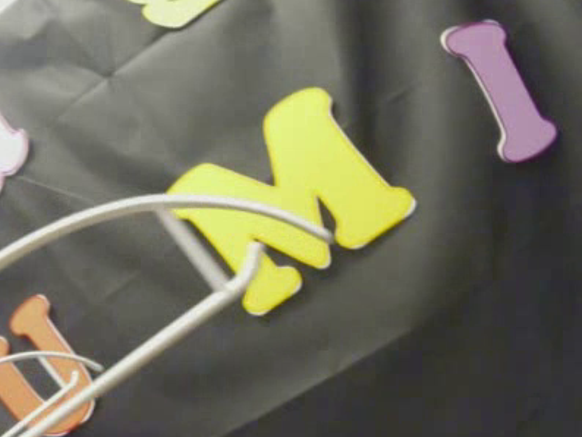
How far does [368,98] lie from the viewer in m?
0.789

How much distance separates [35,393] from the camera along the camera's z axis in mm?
840

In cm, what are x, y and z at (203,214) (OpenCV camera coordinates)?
(-14.9, -1.0, 79.5)

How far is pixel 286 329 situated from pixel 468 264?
1.117ft

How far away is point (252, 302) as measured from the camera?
2.600 feet

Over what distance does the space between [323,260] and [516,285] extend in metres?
0.352

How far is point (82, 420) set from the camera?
0.814m

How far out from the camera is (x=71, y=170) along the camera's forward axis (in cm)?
83.3

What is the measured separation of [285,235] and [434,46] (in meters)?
0.474

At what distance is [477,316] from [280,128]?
1.635 feet

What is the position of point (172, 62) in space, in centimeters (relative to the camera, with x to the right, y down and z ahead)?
(-21.5, -34.9, 84.0)

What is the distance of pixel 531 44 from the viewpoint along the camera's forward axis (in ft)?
2.475

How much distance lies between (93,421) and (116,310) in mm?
285

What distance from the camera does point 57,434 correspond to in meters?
0.818

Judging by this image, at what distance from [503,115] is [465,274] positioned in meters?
0.329

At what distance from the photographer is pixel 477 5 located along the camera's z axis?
2.515 feet

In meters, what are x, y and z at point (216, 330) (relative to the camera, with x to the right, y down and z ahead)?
(-0.132, 0.222, 0.798)

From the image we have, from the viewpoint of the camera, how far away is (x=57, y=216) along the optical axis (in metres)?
0.825
